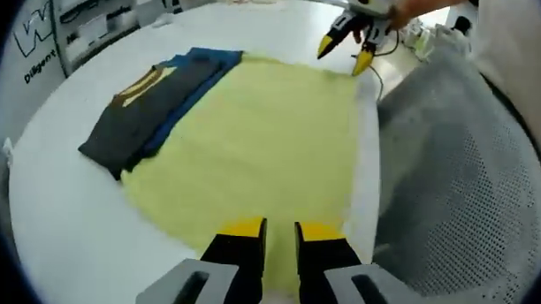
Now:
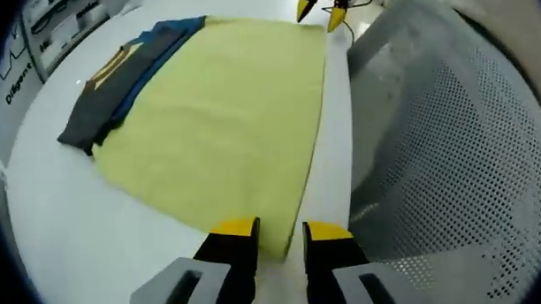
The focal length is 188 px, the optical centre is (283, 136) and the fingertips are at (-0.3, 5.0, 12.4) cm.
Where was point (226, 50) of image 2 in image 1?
[264, 94]
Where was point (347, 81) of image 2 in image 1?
[377, 137]
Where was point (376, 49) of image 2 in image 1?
[405, 105]
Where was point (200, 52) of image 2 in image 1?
[238, 92]
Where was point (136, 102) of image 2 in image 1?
[171, 135]
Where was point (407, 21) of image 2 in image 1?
[437, 82]
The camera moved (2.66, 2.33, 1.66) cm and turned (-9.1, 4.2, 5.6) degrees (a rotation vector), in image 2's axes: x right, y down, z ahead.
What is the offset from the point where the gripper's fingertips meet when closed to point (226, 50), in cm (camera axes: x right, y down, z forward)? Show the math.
Same point in image 1: (264, 94)
Lens distortion: too large to triangulate
Depth by eye ≈ 25.1 cm
Right of the camera ≈ -8.5 cm
Down from the camera ≈ -12.8 cm
From the fingertips = (right, down, depth) - fingertips = (-8.5, -12.8, 25.1) - (-0.3, 5.0, 12.4) = (-8.2, -17.8, 12.7) cm
Between the fingers? no
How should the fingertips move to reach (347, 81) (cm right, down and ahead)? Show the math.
Same point in image 1: (377, 137)
Lens distortion: too large to triangulate
Depth by eye ≈ 23.0 cm
Right of the camera ≈ 8.4 cm
Down from the camera ≈ -7.2 cm
From the fingertips = (right, down, depth) - fingertips = (8.4, -7.2, 23.0) - (-0.3, 5.0, 12.4) = (8.7, -12.2, 10.6) cm
Between the fingers? no
